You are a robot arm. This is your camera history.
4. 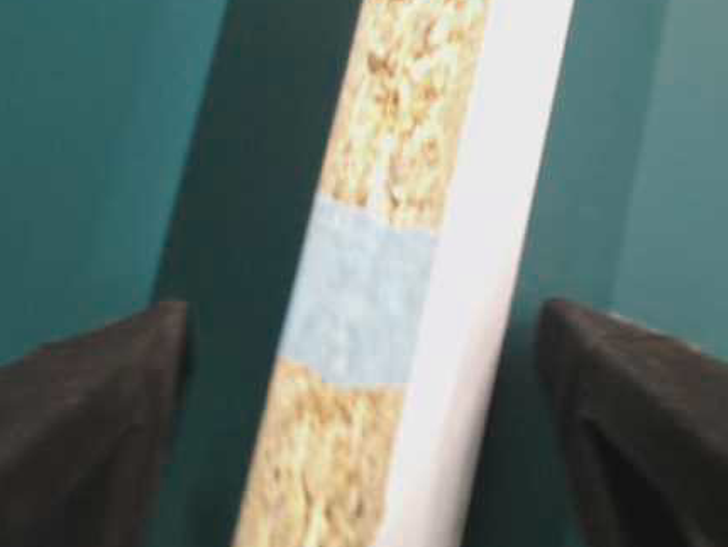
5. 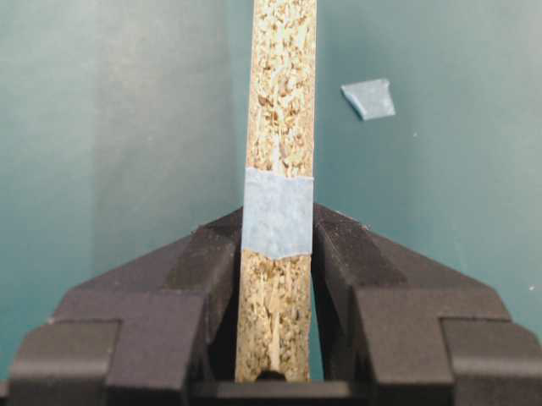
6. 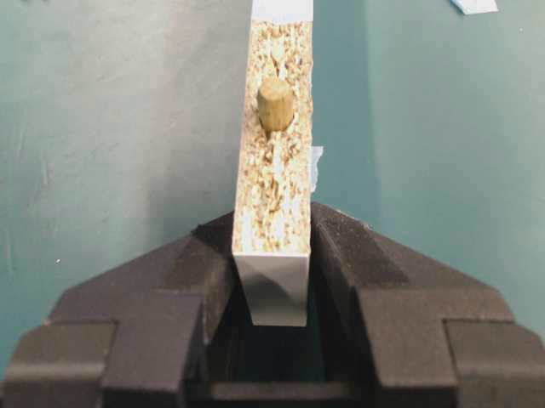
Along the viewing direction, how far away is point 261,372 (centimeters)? The camera is 13.8 cm from point 261,372.
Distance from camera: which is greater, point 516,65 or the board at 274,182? Point 516,65 is deeper.
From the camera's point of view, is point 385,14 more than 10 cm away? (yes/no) yes
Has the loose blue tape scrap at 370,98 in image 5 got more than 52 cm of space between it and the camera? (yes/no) no
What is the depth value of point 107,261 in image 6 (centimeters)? Around 15.7 cm.
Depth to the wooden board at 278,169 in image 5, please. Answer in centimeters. Around 11.7 cm.
